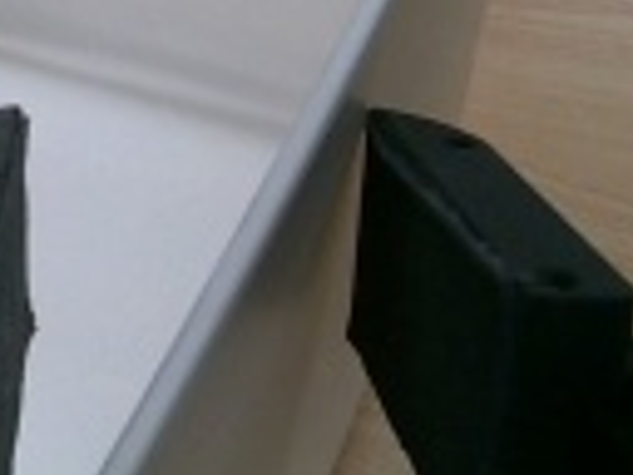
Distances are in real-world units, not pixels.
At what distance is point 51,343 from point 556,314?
172 mm

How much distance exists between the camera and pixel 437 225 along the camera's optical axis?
0.087 metres

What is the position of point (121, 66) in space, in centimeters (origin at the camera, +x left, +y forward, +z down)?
(5.0, 27.0, -4.4)

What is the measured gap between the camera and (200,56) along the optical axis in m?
0.263

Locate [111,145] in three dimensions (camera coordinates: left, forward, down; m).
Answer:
(0.051, 0.262, -0.023)

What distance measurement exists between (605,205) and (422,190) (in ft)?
0.595

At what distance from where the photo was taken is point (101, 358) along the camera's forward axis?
23.1 centimetres

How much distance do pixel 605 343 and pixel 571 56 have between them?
22.0 cm

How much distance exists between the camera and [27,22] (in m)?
0.271

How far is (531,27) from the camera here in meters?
0.294

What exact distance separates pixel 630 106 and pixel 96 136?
0.131m

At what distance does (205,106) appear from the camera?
10.55 inches

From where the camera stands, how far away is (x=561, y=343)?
78 mm

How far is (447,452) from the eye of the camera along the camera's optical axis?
8.8 centimetres

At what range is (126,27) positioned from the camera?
0.264 metres

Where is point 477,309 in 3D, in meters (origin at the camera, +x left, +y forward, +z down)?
(-0.011, 0.082, 0.005)
